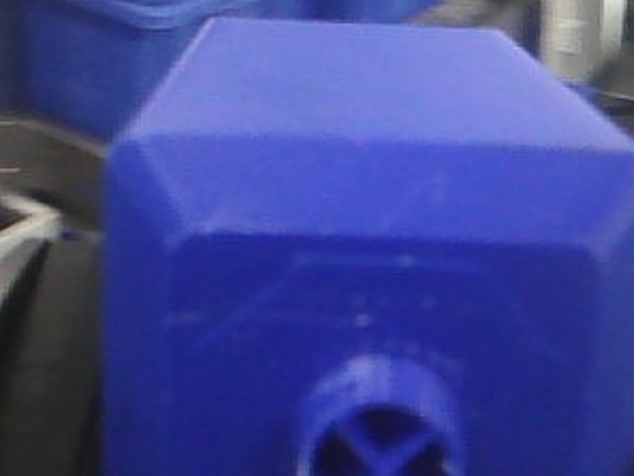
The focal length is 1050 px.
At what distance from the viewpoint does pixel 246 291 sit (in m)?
0.080

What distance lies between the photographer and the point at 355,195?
82mm

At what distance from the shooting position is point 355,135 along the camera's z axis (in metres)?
0.088

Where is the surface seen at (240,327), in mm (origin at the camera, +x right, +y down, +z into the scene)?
(-6, 7, 81)

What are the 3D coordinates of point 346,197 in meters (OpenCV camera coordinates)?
(0.002, -0.003, 0.082)

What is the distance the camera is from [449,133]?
0.289ft

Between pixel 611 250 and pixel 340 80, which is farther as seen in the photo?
pixel 340 80

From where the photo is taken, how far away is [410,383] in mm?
82

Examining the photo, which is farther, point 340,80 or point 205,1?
point 205,1

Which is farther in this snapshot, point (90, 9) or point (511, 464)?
point (90, 9)

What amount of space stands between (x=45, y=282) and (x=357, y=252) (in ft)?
0.140

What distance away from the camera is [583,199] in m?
0.081

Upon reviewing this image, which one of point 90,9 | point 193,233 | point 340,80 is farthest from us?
point 90,9

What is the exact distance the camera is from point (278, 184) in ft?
0.269

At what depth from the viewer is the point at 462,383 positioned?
8.3cm

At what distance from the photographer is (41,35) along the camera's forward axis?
996 mm

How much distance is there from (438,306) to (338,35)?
53mm

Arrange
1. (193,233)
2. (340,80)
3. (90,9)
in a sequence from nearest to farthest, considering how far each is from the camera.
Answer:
1. (193,233)
2. (340,80)
3. (90,9)

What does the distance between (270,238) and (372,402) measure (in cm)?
1.4

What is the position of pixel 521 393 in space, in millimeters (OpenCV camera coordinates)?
(16, 12, 83)

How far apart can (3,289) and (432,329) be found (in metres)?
0.045

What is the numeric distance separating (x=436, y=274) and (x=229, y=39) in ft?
0.172

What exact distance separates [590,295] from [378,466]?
0.068 feet
